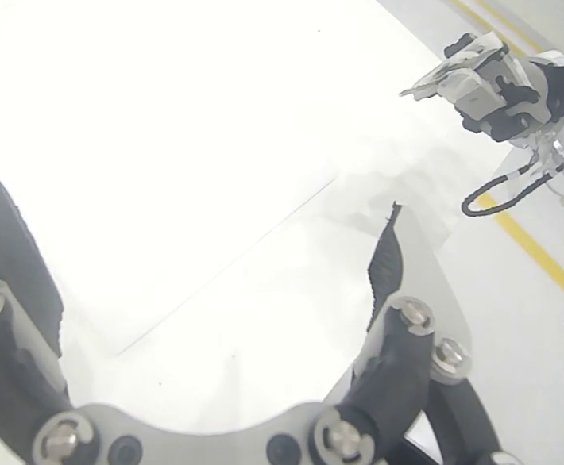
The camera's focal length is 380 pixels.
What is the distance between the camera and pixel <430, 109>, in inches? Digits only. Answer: 24.0
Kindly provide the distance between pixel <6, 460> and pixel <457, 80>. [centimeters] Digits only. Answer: 37.4
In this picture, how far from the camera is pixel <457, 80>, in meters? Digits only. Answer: 0.260
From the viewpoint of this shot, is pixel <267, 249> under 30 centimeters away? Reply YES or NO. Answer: NO.
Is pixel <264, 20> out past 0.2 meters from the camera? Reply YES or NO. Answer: YES.
